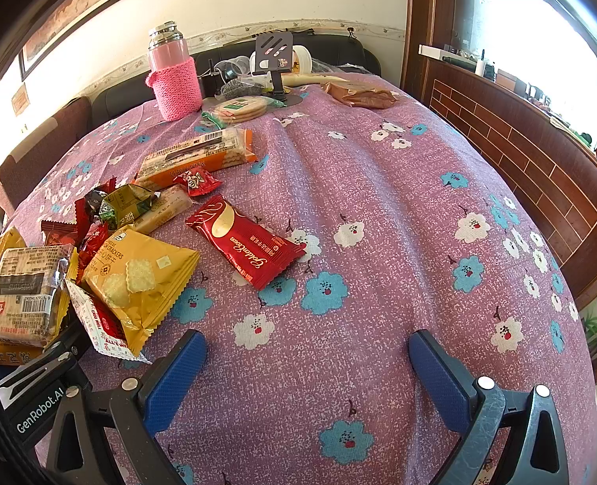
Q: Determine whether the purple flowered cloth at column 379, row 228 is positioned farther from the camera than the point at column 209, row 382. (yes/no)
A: yes
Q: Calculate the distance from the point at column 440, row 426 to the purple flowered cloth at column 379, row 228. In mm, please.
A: approx 116 mm
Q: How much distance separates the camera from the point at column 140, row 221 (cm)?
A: That's 15.8 cm.
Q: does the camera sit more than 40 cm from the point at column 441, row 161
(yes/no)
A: no
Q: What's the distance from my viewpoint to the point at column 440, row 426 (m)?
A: About 0.069 m from the camera.
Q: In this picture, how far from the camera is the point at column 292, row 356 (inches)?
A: Estimated at 4.0 in.
